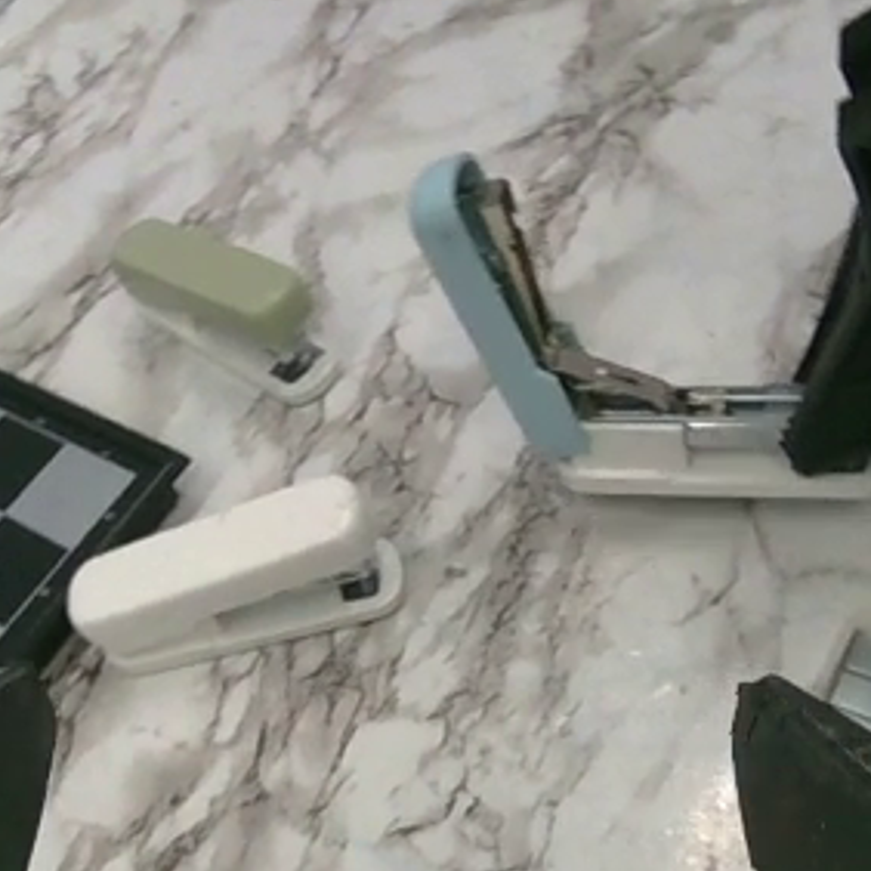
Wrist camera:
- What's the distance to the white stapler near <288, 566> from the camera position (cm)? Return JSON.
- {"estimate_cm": 37.5}
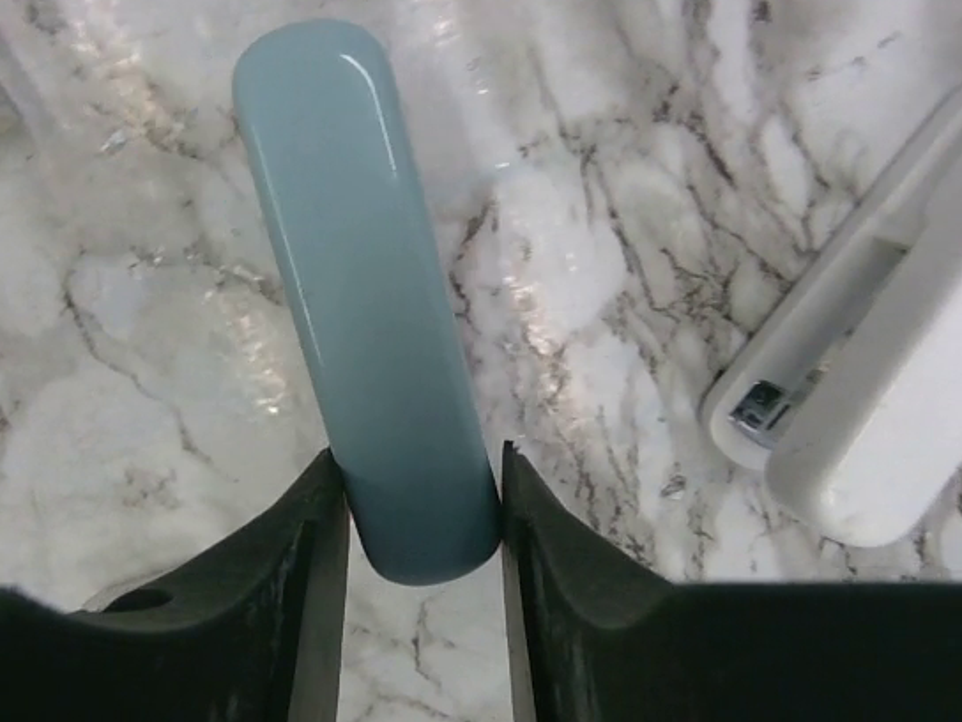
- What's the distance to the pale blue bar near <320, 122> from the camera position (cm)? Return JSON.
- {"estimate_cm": 11.6}
